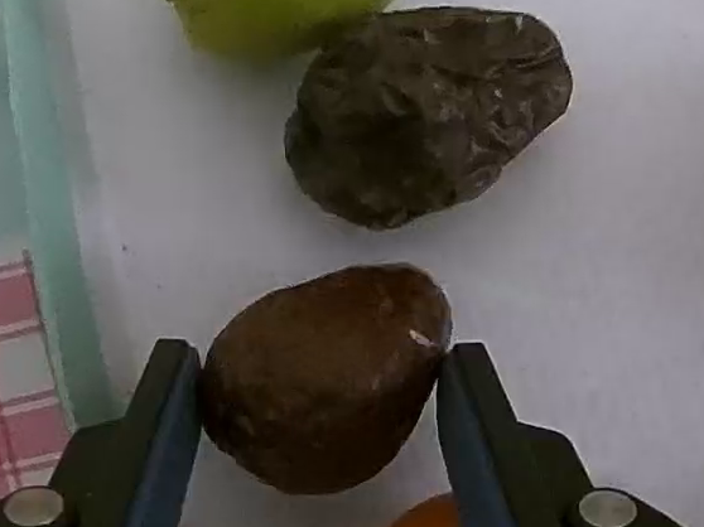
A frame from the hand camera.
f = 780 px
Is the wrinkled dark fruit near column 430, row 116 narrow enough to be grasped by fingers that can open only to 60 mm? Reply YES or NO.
YES.
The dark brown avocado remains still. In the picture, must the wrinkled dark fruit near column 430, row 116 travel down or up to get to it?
Down.
